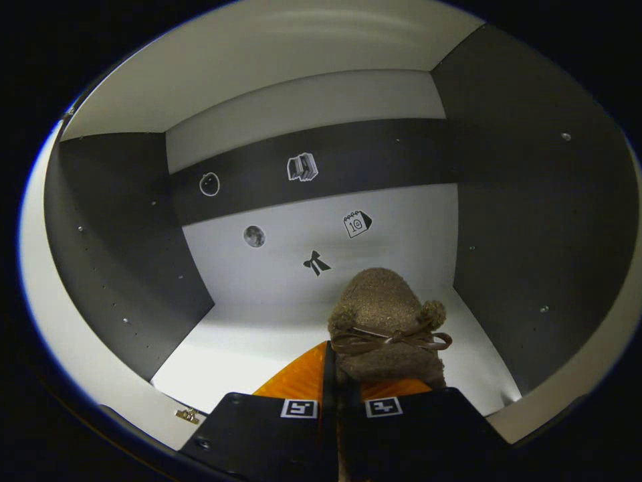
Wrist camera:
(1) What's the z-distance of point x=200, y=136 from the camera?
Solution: Looking through the camera, point x=200, y=136 is about 30.6 cm away.
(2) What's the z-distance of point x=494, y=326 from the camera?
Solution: Looking through the camera, point x=494, y=326 is about 18.1 cm away.
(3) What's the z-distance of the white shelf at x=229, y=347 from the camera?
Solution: Looking through the camera, the white shelf at x=229, y=347 is about 28.6 cm away.
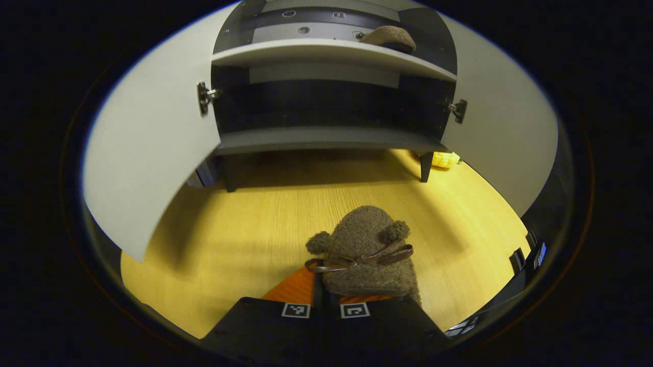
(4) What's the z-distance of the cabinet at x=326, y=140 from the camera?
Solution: Looking through the camera, the cabinet at x=326, y=140 is about 25.4 cm away.
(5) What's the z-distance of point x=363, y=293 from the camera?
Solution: Looking through the camera, point x=363, y=293 is about 8.6 cm away.
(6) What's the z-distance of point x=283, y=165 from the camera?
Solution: Looking through the camera, point x=283, y=165 is about 41.1 cm away.
